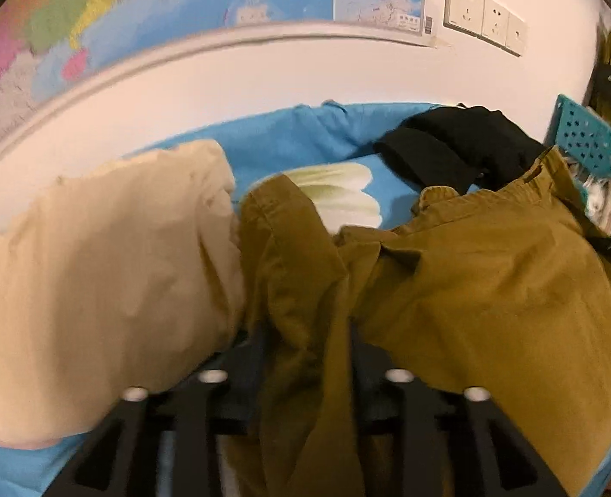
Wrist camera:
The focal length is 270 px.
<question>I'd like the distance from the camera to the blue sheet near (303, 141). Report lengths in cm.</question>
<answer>29.0 cm</answer>
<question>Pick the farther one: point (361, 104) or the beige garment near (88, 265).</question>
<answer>Point (361, 104)</answer>
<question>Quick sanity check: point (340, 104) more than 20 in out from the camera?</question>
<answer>No</answer>
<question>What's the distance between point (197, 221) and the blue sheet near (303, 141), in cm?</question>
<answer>20.0 cm</answer>
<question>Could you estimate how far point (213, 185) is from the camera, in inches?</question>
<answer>5.9 in</answer>
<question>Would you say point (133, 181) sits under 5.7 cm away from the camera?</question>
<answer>No</answer>
